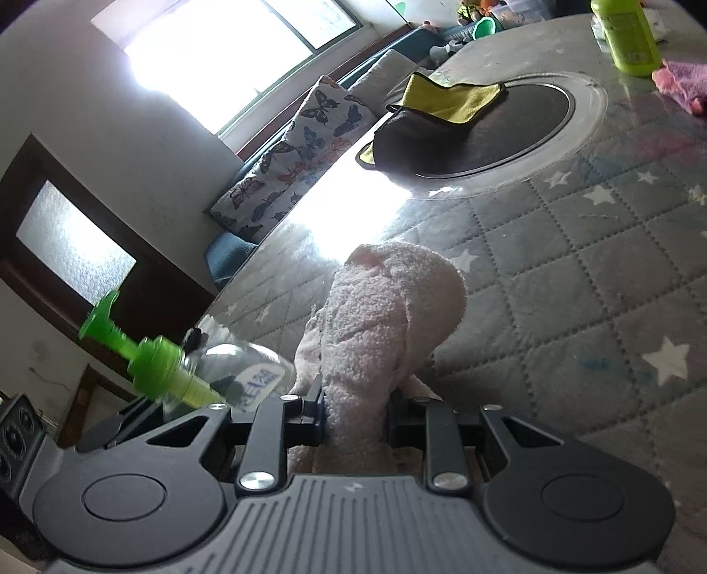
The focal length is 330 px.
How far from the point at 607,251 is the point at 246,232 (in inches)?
68.00

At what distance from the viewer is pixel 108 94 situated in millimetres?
1244

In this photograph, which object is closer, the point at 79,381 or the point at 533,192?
the point at 533,192

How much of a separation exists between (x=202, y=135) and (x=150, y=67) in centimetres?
122.7

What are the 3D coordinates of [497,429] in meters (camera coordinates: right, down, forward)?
(0.036, 0.031, 0.072)

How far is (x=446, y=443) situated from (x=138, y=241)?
215.4cm

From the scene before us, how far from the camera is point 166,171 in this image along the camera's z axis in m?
1.622

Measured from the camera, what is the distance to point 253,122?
2277 millimetres

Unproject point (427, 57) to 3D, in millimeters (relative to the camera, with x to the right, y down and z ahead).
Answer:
(570, -1900, 1923)

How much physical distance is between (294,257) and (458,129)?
27.9 cm

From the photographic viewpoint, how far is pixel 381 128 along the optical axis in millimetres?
384

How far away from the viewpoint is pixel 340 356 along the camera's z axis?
0.343 feet

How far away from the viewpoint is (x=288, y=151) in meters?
1.729

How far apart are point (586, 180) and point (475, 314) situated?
14.1cm

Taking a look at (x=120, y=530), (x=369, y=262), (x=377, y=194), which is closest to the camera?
(x=120, y=530)

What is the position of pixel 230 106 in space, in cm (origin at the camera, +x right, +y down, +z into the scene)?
(-103.9, -171.3, 228.8)

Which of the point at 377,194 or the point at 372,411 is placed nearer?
the point at 372,411

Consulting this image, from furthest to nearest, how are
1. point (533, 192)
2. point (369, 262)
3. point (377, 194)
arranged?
point (377, 194) > point (533, 192) > point (369, 262)

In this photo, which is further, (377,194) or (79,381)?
(79,381)

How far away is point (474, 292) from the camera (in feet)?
0.683

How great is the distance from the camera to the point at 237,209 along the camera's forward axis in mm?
1688

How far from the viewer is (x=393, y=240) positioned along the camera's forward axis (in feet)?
1.008

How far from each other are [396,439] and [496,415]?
2.9cm
